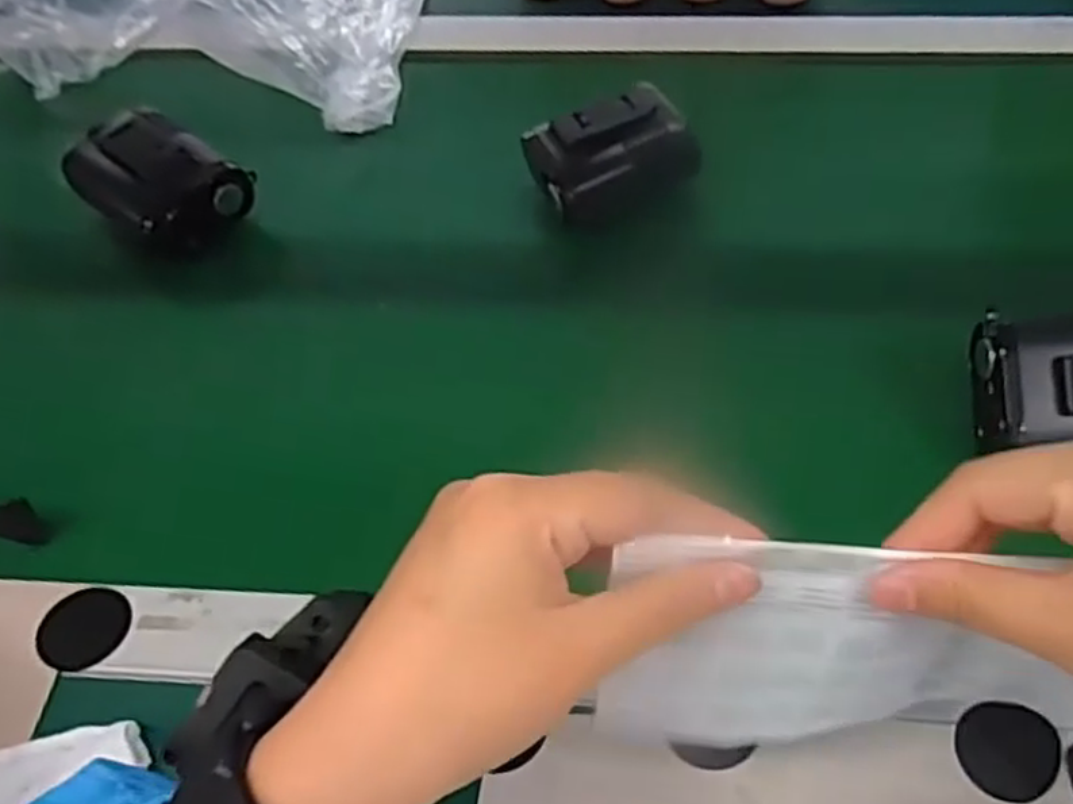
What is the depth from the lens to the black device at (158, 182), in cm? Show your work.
Edges: (83, 136), (229, 234)
Real size across the view ≈ 9.8 cm
Size in pixels = √((229 - 83)² + (234 - 136)²) = 176 px
Focal length ≈ 920 px
Depth = focal length × real size / size in pixels = 920 × 9.8 / 176 = 51.2 cm
